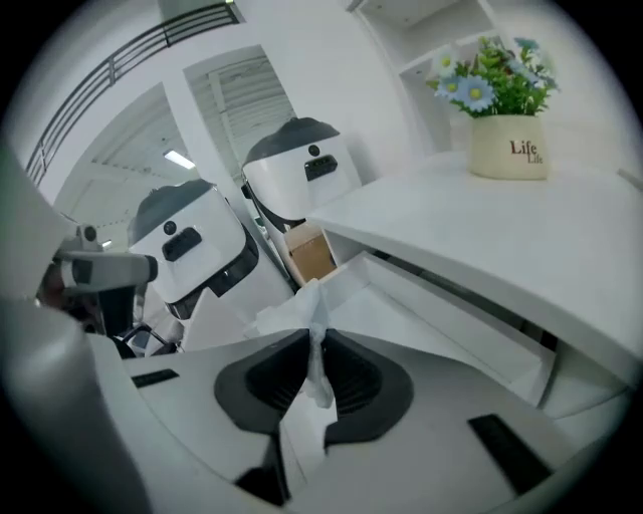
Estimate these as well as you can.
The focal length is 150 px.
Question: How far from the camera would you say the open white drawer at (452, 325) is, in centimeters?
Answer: Roughly 15.9 cm

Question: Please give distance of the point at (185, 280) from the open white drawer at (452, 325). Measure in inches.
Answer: Roughly 32.4 in

